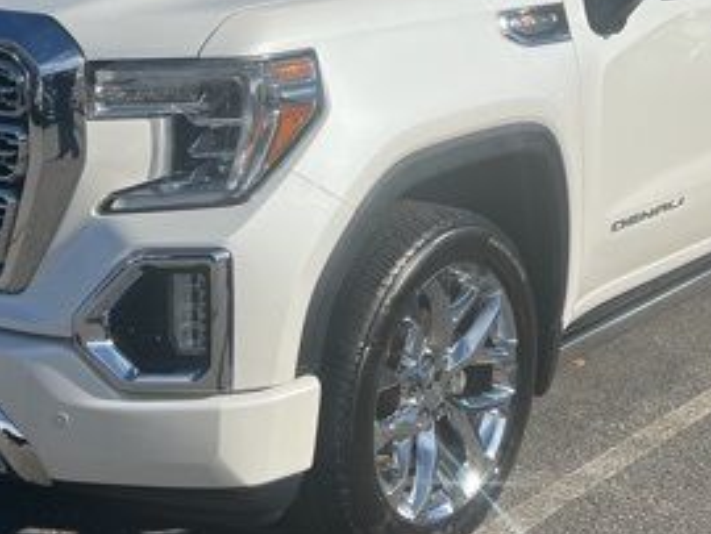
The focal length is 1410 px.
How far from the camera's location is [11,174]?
2.91 metres

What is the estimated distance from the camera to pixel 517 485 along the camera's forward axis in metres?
4.10

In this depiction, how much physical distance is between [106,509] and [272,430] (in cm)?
103

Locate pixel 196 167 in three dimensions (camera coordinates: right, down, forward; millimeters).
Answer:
(-327, -206, 2890)

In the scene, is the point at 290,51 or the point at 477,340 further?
the point at 477,340

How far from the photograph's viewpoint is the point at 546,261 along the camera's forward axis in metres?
3.86

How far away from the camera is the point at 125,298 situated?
2.86 m

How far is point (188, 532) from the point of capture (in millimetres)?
3742

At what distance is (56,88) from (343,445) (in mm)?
1005

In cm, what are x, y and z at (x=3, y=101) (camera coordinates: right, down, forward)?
(-73, -34, 290)

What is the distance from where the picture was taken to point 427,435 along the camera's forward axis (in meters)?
3.55

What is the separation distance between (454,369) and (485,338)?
13 centimetres

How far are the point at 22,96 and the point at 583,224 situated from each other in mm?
1696

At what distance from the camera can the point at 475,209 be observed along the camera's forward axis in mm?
3731

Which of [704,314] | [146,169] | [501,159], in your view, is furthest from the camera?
[704,314]

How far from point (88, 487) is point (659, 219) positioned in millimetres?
2093

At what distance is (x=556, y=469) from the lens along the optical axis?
13.8ft

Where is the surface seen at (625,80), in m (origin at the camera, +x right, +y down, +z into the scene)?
(0.76, -0.53, 3.99)

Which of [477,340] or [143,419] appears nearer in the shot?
[143,419]

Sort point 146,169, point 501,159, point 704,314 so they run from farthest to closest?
point 704,314
point 501,159
point 146,169

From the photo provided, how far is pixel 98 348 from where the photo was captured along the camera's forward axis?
2.88 metres

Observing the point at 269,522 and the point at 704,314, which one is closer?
the point at 269,522

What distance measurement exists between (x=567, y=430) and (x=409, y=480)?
114 cm
